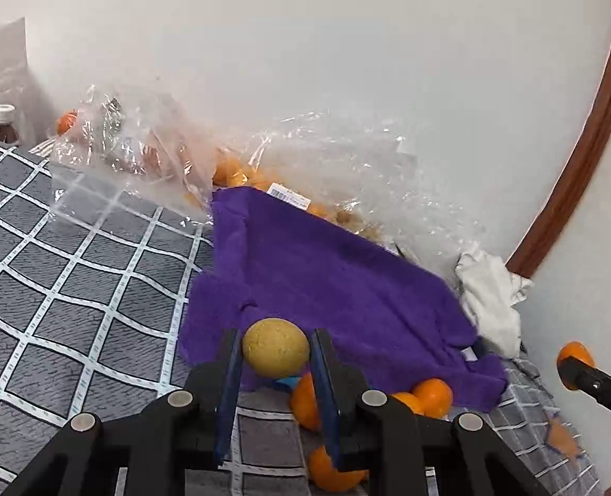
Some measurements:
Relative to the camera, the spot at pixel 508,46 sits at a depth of 459 millimetres.
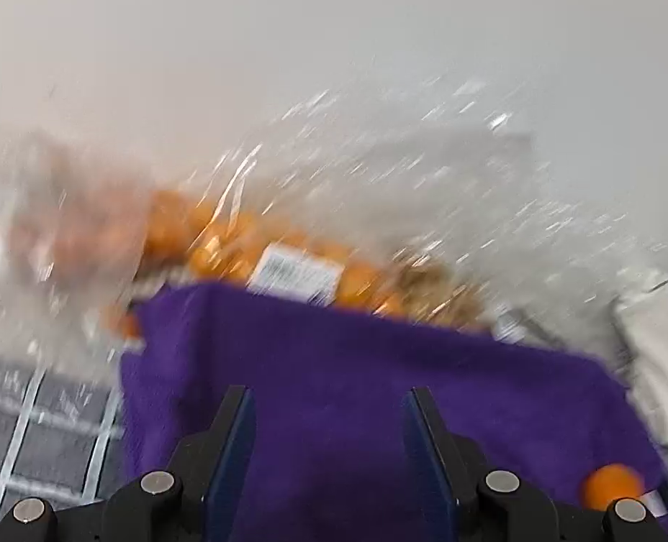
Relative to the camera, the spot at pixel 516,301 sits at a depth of 353 millimetres.
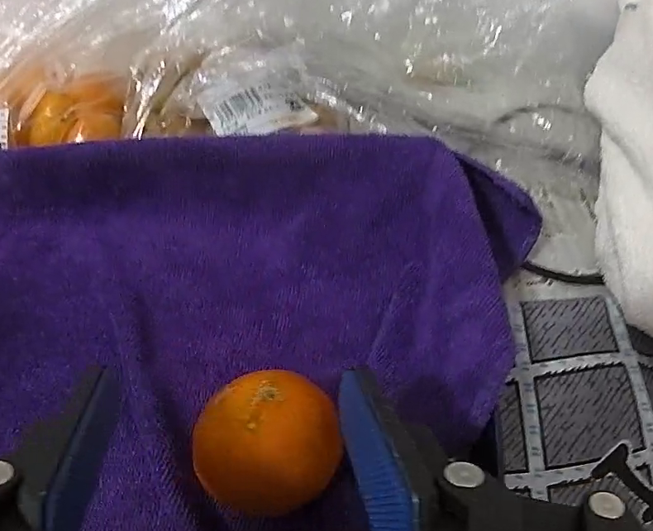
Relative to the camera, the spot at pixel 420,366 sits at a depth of 156 millimetres.
